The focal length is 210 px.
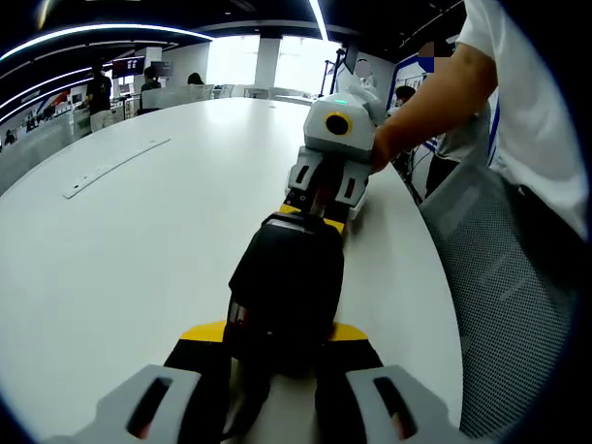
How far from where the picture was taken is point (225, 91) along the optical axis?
406.8 centimetres

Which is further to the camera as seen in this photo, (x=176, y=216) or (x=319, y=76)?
(x=319, y=76)

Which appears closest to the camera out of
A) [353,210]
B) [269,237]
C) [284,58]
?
[269,237]

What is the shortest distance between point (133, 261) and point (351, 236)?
0.756ft

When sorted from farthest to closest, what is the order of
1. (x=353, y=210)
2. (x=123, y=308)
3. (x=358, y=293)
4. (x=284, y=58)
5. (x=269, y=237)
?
1. (x=284, y=58)
2. (x=353, y=210)
3. (x=358, y=293)
4. (x=123, y=308)
5. (x=269, y=237)

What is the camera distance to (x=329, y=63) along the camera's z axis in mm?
2383

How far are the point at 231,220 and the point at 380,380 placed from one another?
0.197 m

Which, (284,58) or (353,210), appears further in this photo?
(284,58)

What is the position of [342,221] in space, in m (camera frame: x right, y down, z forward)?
(0.044, -0.001, 0.190)

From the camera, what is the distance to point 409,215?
0.307m

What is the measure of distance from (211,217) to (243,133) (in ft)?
1.249

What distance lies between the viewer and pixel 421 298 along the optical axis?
17.3 centimetres

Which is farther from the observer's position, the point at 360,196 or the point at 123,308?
the point at 360,196

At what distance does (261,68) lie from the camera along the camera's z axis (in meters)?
4.412

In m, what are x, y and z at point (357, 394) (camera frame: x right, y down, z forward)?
(0.022, 0.057, 0.048)

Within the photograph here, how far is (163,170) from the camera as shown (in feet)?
0.916

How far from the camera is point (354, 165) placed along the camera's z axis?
0.719 ft

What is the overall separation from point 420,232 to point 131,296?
1.182 ft

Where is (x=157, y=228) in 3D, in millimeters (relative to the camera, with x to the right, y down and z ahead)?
(-144, 5, 179)

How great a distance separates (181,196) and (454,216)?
0.411 m

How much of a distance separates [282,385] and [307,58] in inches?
234.25

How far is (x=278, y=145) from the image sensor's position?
453 mm

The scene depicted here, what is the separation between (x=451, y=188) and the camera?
28.7cm
